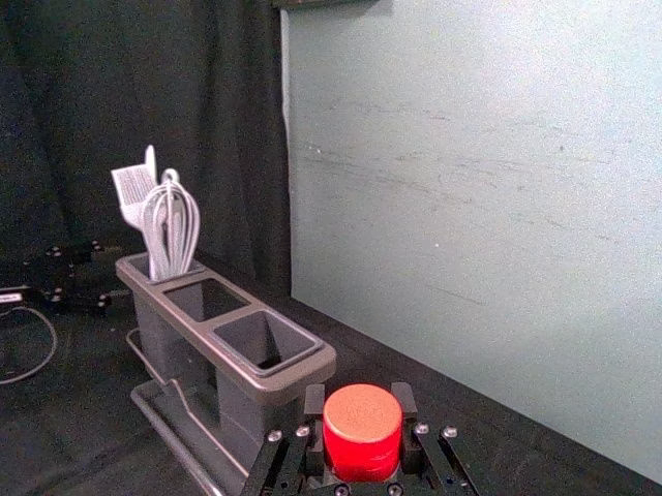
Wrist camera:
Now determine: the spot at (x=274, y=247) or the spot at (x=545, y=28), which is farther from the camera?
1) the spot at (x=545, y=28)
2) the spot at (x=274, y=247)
2

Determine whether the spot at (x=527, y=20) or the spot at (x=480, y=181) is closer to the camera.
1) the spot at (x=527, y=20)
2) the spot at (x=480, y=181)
1

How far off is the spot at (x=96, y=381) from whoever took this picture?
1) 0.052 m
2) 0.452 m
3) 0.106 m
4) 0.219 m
2

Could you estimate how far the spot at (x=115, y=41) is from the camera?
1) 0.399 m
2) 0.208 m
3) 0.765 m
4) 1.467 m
3

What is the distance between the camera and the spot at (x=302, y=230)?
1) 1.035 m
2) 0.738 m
1

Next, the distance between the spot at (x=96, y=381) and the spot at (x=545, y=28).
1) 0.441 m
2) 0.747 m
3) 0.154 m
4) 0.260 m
2

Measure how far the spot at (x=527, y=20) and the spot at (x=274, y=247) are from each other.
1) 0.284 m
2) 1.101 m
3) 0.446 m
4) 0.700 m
4

